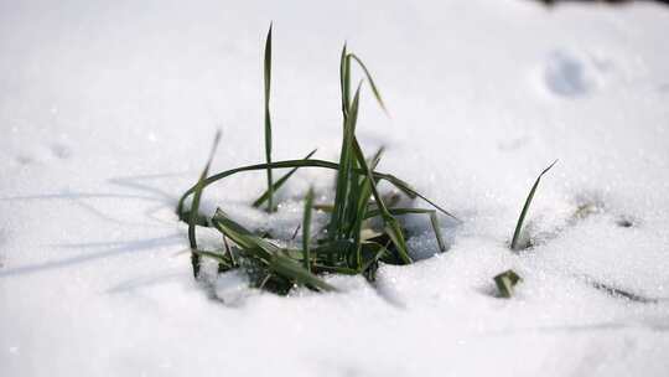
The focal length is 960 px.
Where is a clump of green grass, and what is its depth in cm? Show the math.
Position in the image: (343, 212)
Edges: (195, 272), (390, 175)
Size in pixels = sqrt((390 - 195)**2 + (272 - 175)**2) = 218 px
Actual size ~ 10.8 cm
Depth = focal length * actual size / size in pixels = 960 * 10.8 / 218 = 47.6 cm
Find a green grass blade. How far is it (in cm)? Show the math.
Position in the image: (307, 164)
Edges: (188, 189), (456, 218)
Size in pixels = sqrt((456 - 188)**2 + (218 - 189)**2) = 270 px
Actual size ~ 13.8 cm
Depth = focal length * actual size / size in pixels = 960 * 13.8 / 270 = 49.1 cm
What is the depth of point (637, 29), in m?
0.70
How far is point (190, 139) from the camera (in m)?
0.56
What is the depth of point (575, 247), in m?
0.49
